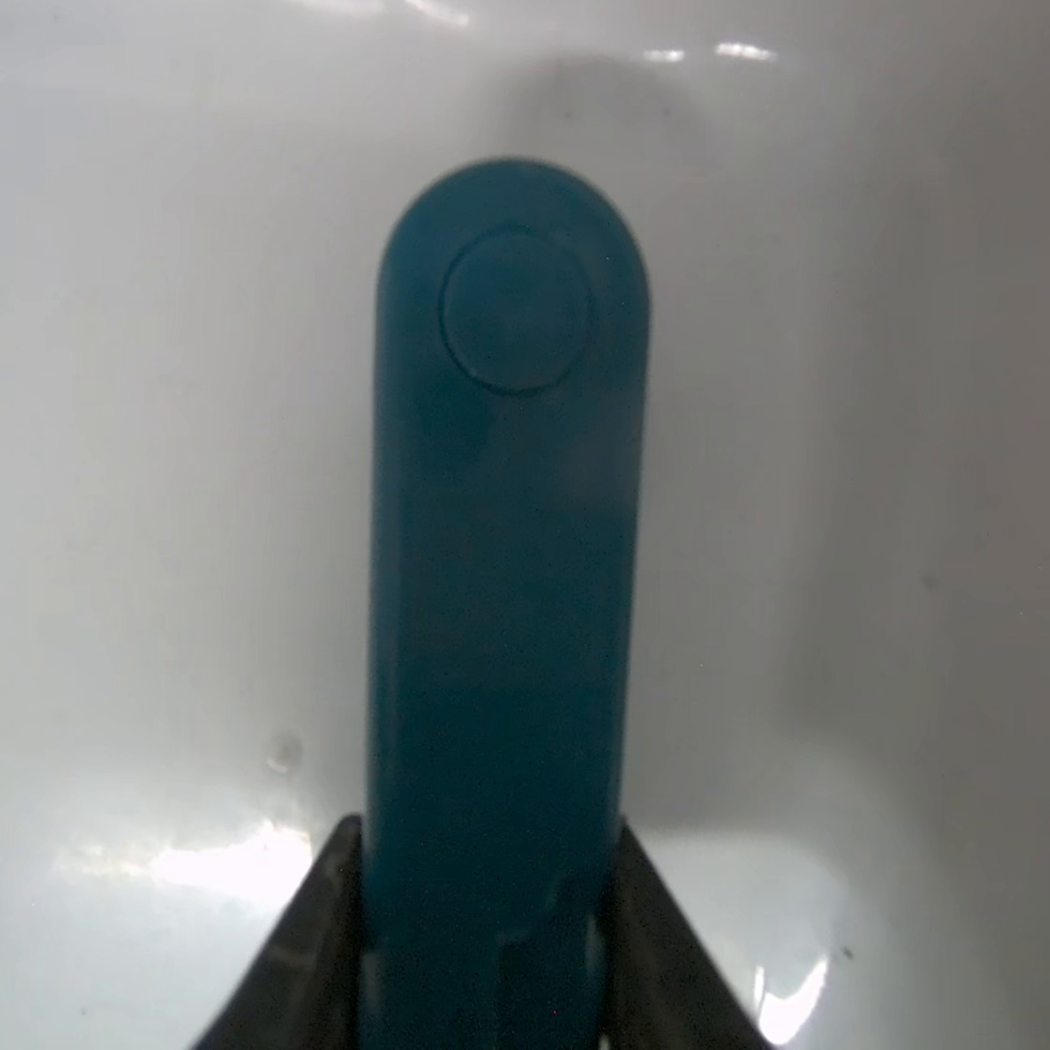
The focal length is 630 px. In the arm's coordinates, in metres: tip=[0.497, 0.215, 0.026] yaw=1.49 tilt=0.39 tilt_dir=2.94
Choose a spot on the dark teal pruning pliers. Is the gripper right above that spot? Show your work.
Dark teal pruning pliers: at (502, 512)
Going straight down, the gripper lands at: (495, 848)
Gap right in the image ~ -0.001 m
Gap up in the image ~ 0.050 m
Image right, in the arm's axes = (cos(yaw), sin(yaw)) = (cos(1.49), sin(1.49)) = (0.081, 0.997)
Image up, in the arm's axes = (-sin(yaw), cos(yaw)) = (-0.997, 0.081)
Move = gap right * image right + gap up * image up = -0.001 * (0.081, 0.997) + 0.050 * (-0.997, 0.081) = (-0.050, 0.003) m
Goal = tip + move = (0.497, 0.215) + (-0.050, 0.003) = (0.447, 0.218) m
Length of the move = sqrt((-0.050)**2 + 0.003**2) = 0.050 m
Lined up (within 0.02 m)? 0.050 >= 0.02, so no
